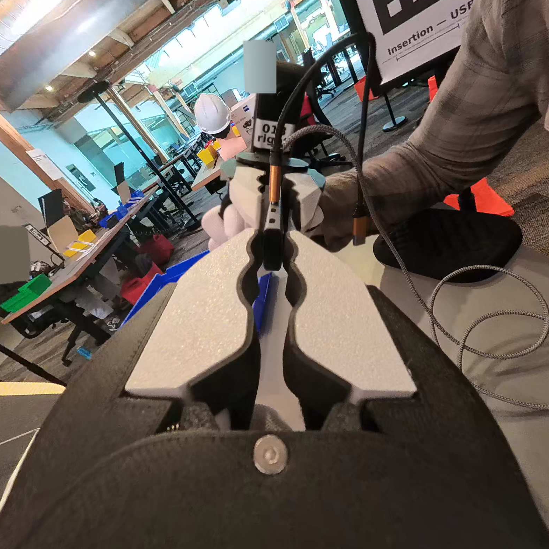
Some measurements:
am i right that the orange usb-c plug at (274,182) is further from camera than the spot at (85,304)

no

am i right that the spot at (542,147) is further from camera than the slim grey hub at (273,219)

yes

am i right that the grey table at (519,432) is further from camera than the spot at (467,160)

no

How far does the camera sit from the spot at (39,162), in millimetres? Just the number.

3646

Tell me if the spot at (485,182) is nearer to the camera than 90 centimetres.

no

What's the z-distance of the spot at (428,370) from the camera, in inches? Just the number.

2.7

